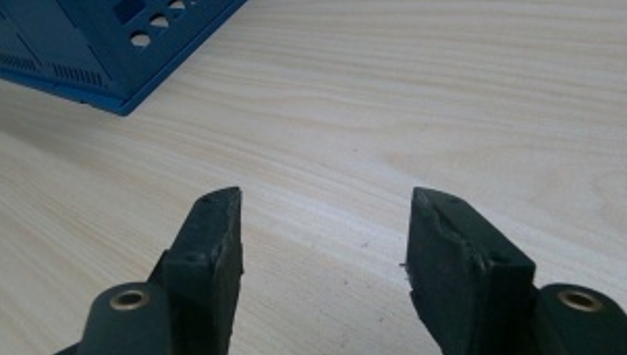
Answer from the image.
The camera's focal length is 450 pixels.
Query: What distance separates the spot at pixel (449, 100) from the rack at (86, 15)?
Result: 200 millimetres
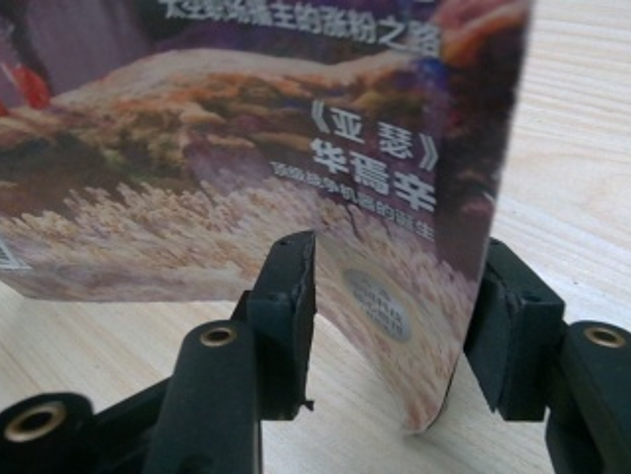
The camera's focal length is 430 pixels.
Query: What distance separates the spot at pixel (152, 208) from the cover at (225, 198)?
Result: 23 millimetres
